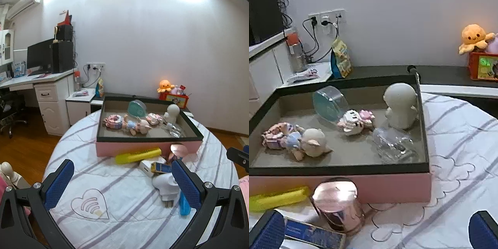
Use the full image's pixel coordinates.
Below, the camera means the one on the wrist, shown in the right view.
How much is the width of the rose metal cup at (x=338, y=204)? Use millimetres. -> Roughly 41 mm.
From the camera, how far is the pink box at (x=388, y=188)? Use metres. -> Roughly 0.261 m.
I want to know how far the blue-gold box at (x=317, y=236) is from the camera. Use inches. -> Roughly 9.1 in.
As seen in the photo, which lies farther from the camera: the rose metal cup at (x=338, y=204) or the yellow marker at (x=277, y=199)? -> The yellow marker.
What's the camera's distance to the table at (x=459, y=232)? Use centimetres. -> Roughly 23.0 cm.
